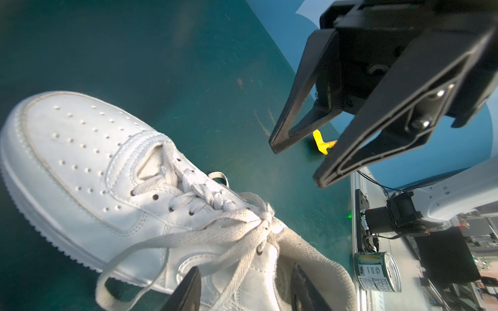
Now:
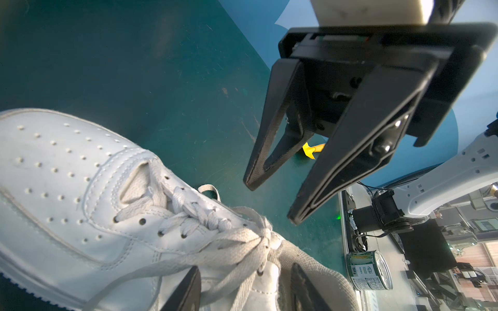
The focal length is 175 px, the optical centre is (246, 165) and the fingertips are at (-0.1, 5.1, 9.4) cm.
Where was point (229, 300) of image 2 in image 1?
[229, 274]
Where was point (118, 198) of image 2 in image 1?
[135, 174]
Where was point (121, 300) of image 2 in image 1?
[136, 266]
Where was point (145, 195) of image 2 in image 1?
[159, 174]
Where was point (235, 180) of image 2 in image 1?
[244, 170]
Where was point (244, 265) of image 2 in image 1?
[244, 242]
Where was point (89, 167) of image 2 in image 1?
[112, 145]
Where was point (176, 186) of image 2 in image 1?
[187, 168]
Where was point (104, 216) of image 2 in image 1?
[122, 189]
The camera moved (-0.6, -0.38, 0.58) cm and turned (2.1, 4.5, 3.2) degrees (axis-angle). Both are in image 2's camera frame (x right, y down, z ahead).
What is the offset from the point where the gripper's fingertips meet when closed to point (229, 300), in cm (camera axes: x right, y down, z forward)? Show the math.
Same point in image 1: (229, 274)
Lens distortion: small
Without the rotation = (229, 274) rotated by (-2.1, -4.5, -3.2) degrees = (221, 285)
Parallax in y = 285 - 300 = -15 px
Pixels from centre = 285 - 165 = 120 px
Depth = (focal length * move down - pixels from centre * move ahead) / parallax = (175 * (-0.38) - 120 * 0.58) / (-15) = (-66.5 - 69.6) / (-15) = -136.1 / (-15) = 9.1 cm
Right of the camera ≈ -0.8 cm
Down from the camera ≈ 6.5 cm
Offset = (right, down, depth) - fingertips = (-0.8, 6.5, 9.1) - (-0.1, 5.1, 9.4) = (-0.7, 1.4, -0.3) cm
Would the fingertips close on that exact spot? maybe
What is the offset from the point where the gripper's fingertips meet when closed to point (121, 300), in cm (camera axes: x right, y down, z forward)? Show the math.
Same point in image 1: (136, 266)
Lens distortion: small, but non-square pixels can throw off triangulation
Depth by eye ≈ 10.1 cm
Right of the camera ≈ -7.3 cm
Down from the camera ≈ 7.3 cm
Offset = (right, down, depth) - fingertips = (-7.3, 7.3, 10.1) - (-0.1, 5.1, 9.4) = (-7.2, 2.2, 0.7) cm
Would the fingertips close on that exact spot? no
